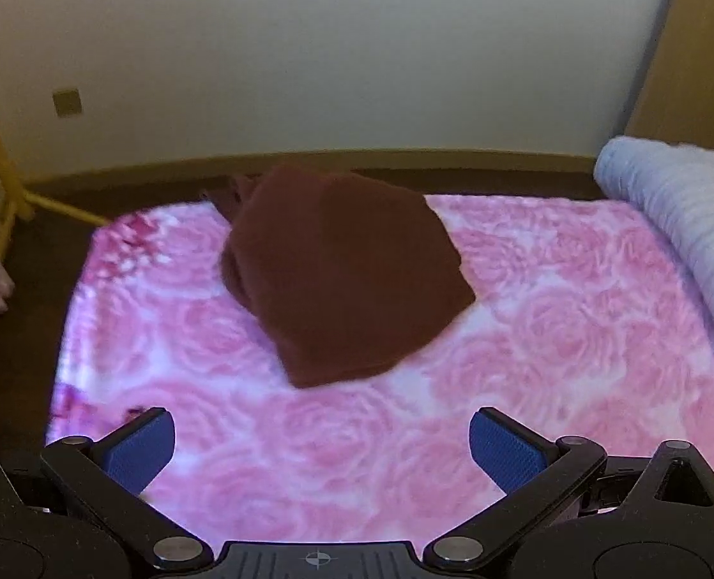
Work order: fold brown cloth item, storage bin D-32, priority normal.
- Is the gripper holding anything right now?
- No, its jaws are open and nothing is between them.
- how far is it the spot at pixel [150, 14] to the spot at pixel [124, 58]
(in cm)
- 14.8 centimetres
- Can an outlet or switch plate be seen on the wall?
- Yes, there is a small square plate on the wall at the left.
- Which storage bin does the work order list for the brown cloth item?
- The work order lists storage bin D-32.
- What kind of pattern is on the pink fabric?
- It has a floral pattern that looks like large roses.
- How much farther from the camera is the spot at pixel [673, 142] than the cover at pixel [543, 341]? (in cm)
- 101.2 centimetres
